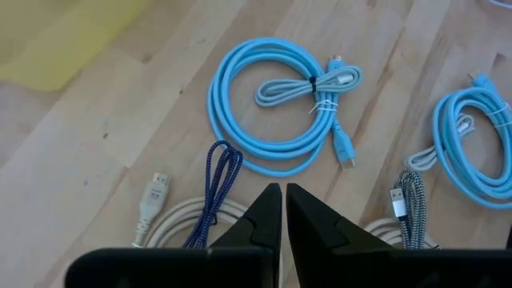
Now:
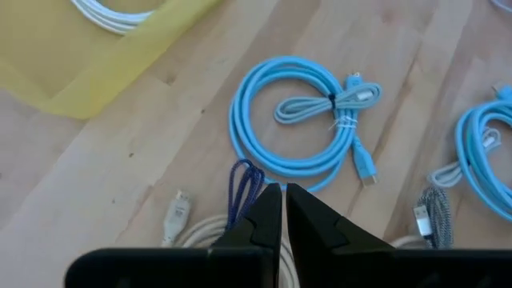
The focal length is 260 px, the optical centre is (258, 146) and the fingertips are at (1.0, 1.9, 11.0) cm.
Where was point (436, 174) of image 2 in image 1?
[412, 158]
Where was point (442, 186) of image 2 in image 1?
[417, 170]
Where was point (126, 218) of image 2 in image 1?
[101, 199]
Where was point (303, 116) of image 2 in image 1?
[284, 99]
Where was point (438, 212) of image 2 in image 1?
[413, 195]
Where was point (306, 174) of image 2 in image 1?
[286, 156]
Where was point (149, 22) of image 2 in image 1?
out of view
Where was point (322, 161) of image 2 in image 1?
[301, 143]
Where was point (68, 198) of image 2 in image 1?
[38, 179]
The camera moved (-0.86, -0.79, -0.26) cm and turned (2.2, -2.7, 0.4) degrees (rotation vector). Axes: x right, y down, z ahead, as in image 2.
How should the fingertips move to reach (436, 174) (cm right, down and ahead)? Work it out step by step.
Same point in image 1: (412, 158)
Lens distortion: small
Without the rotation = (412, 158) rotated by (-2.2, 2.7, -0.4) degrees = (430, 167)
Parallax in y = 167 − 174 = -7 px, too small to triangulate
Depth by eye ≈ 28.7 cm
Right of the camera ≈ 19.9 cm
Down from the camera ≈ 3.0 cm
Offset = (right, down, depth) − fingertips = (19.9, 3.0, 28.7) − (1.0, 1.9, 11.0) = (18.9, 1.1, 17.7) cm
Would the fingertips close on that exact spot? no
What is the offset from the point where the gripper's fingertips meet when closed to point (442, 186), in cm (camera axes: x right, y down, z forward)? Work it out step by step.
Same point in image 1: (417, 170)
Lens distortion: small
Without the rotation = (417, 170) rotated by (-2.2, 2.7, -0.4) degrees = (435, 180)
Parallax in x = 435 − 442 = -7 px, too small to triangulate
Depth by eye ≈ 28.1 cm
Right of the camera ≈ 20.1 cm
Down from the camera ≈ 4.4 cm
Offset = (right, down, depth) − fingertips = (20.1, 4.4, 28.1) − (1.0, 1.9, 11.0) = (19.1, 2.5, 17.1) cm
Would the fingertips close on that exact spot? no
